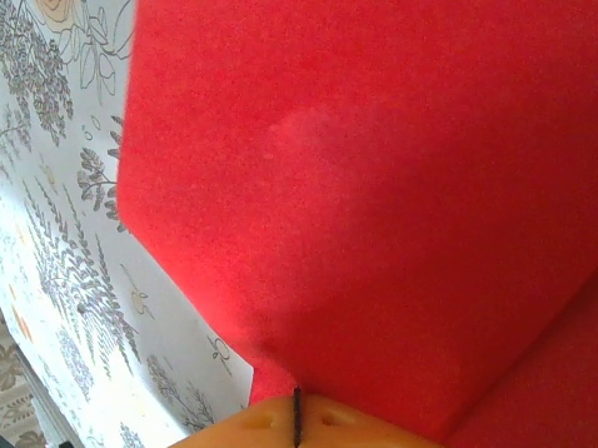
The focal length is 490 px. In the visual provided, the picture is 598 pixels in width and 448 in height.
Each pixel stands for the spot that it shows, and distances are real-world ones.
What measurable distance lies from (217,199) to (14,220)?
27.0 centimetres

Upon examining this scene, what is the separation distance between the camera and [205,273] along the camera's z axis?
3.52 inches

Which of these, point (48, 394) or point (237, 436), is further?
point (48, 394)

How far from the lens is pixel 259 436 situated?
73 mm

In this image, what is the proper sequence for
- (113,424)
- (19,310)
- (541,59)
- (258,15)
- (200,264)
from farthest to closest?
1. (19,310)
2. (113,424)
3. (200,264)
4. (258,15)
5. (541,59)

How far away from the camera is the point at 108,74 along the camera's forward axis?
0.118 meters

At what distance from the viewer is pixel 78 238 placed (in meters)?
0.190

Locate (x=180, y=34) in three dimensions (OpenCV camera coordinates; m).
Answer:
(-0.019, -0.031, 0.079)

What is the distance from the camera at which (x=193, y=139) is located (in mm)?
84

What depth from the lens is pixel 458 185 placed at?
0.052 m

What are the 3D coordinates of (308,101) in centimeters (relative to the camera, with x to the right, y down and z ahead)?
(0.1, -1.6, 6.3)

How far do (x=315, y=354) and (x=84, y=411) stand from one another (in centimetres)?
30.5

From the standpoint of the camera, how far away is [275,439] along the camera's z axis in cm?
7.2

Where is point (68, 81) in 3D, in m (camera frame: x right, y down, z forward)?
(-0.068, -0.042, 0.142)

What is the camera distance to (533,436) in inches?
2.16

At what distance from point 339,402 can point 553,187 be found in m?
0.053

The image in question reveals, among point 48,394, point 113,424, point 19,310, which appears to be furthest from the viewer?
point 48,394

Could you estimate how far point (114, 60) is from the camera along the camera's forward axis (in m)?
0.113

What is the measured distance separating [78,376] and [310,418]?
270mm

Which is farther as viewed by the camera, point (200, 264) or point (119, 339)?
point (119, 339)

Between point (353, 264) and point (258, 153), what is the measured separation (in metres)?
0.022

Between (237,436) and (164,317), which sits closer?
(237,436)
